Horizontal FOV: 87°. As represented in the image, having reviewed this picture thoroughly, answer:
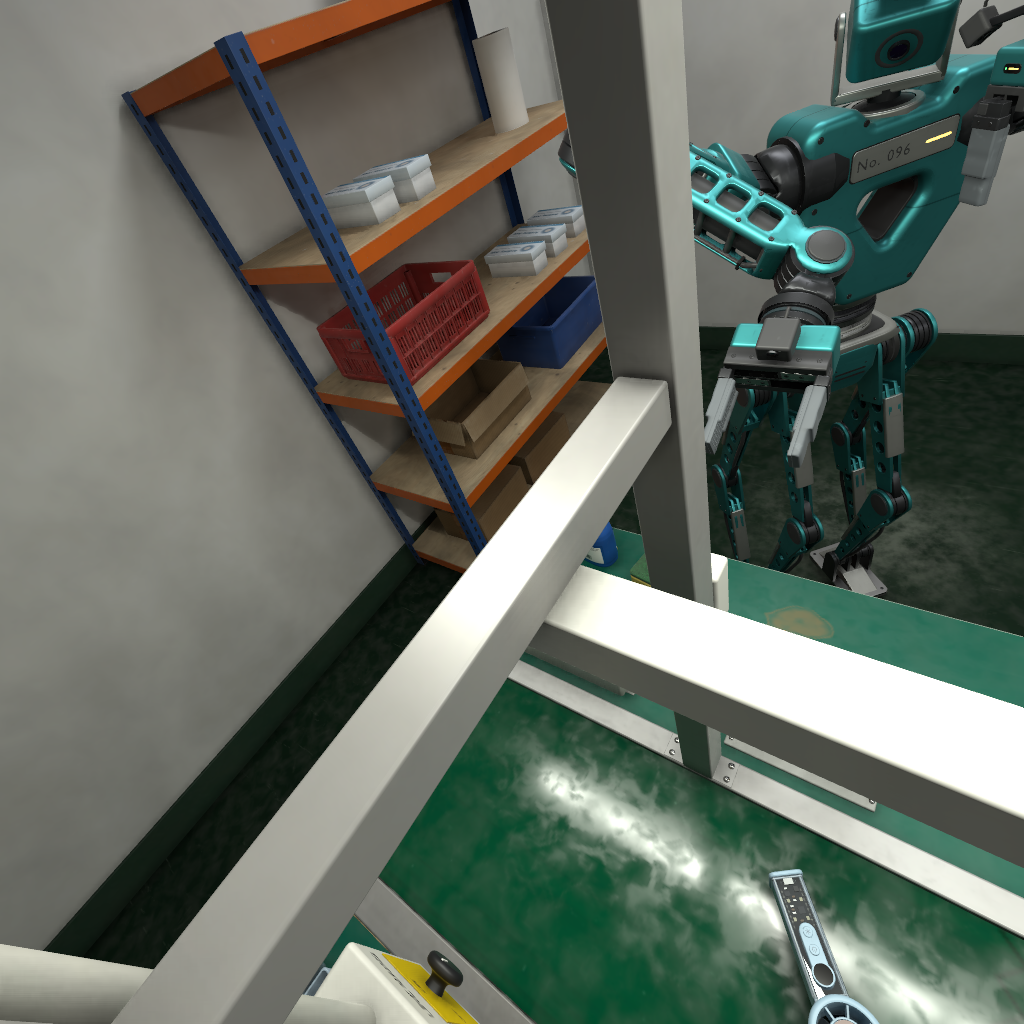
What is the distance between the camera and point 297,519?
1735 mm

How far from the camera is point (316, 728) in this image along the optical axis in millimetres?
1797

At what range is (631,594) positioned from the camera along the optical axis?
234 mm

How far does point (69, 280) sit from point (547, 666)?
1.294 meters

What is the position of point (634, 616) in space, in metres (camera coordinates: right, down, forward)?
(0.051, 0.044, 0.225)

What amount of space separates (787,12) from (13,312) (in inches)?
91.99

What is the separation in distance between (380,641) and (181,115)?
1.607 m

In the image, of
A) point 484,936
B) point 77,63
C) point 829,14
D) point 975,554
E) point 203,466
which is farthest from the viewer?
point 829,14

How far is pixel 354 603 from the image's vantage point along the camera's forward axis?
199.4 cm

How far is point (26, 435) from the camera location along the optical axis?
116.0cm

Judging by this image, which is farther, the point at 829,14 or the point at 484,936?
the point at 829,14

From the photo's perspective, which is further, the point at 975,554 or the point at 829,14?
the point at 829,14

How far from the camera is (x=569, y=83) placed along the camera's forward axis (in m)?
0.212

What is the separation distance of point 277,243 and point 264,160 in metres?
0.196

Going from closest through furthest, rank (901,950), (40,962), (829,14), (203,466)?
(40,962) → (901,950) → (203,466) → (829,14)

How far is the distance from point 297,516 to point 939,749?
5.816ft

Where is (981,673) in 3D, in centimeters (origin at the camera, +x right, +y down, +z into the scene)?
(59.7, 20.5, 68.3)

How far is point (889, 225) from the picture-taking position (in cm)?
87.5

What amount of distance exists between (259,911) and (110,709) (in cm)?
164.9

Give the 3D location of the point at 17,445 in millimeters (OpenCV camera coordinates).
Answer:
(-1061, -143, 1152)

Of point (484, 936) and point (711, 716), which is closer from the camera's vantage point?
point (711, 716)

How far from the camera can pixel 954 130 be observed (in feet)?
2.545

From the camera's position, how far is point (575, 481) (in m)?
0.250
